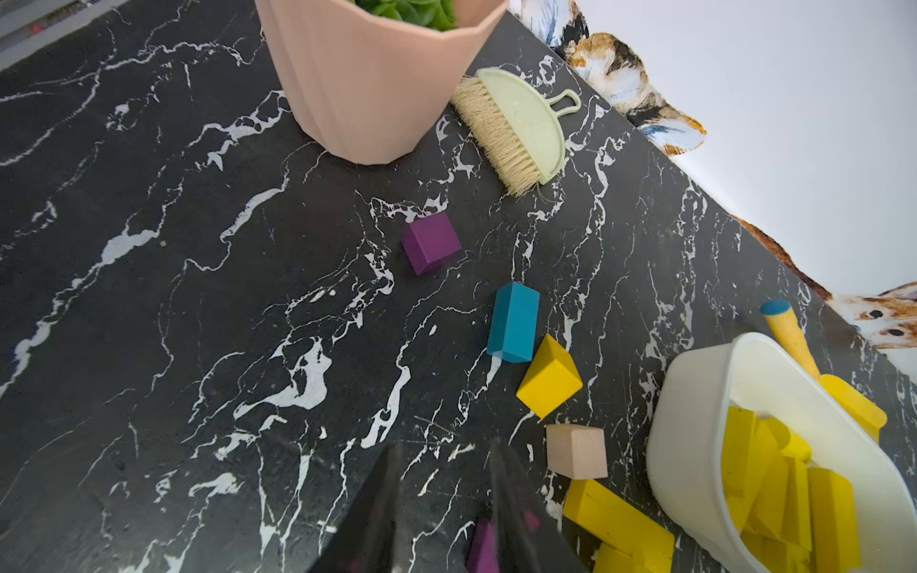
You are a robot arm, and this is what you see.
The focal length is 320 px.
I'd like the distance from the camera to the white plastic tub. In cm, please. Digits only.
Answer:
29.3
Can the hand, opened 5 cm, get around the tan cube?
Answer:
yes
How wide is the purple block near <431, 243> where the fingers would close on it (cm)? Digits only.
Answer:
3.7
